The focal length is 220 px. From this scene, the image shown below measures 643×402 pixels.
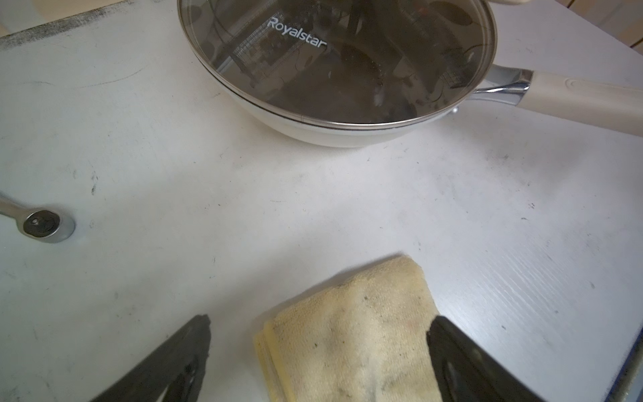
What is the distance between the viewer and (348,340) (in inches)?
6.83

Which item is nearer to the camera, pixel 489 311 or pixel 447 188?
pixel 489 311

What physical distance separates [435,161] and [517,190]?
98 mm

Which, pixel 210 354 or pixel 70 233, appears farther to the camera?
pixel 70 233

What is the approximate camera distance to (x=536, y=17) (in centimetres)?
39.9

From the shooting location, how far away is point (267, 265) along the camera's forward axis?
211 millimetres

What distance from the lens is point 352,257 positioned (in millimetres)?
220

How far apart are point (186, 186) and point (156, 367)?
20.2cm

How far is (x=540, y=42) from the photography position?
1.224 ft

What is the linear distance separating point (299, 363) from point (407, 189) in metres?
0.189

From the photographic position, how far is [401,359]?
0.183 m

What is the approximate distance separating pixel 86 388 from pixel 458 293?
1.042 feet

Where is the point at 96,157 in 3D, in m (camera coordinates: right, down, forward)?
(-0.240, -0.042, 0.239)

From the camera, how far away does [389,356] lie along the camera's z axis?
18.4 cm

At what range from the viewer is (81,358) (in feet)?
0.576

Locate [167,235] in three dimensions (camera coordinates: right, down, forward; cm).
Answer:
(-14.7, 3.2, 21.5)

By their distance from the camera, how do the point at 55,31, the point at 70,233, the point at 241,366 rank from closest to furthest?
1. the point at 241,366
2. the point at 70,233
3. the point at 55,31

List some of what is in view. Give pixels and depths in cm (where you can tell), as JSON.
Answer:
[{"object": "cloth", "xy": [351, 331], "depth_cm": 17.6}, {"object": "pan", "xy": [313, 132]}]
